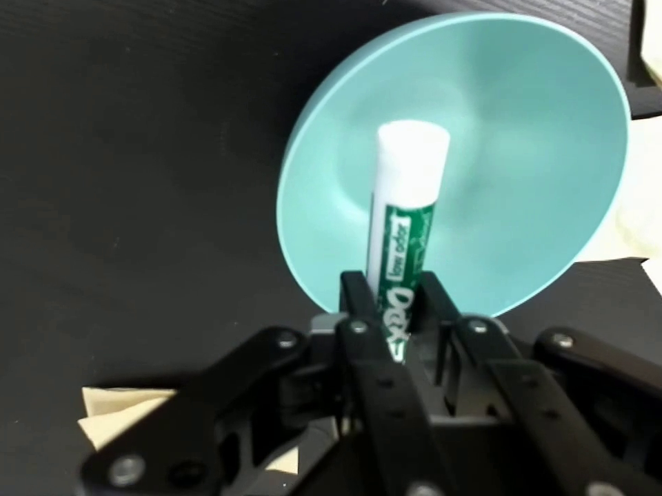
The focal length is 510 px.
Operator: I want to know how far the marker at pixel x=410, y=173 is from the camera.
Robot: ~133 mm
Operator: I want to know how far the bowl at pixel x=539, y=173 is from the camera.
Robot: ~290 mm
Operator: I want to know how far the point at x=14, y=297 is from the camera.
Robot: ~298 mm
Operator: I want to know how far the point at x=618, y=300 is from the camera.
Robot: ~418 mm
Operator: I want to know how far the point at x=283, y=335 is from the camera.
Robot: ~120 mm
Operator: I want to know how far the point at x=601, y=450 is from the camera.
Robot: ~81 mm
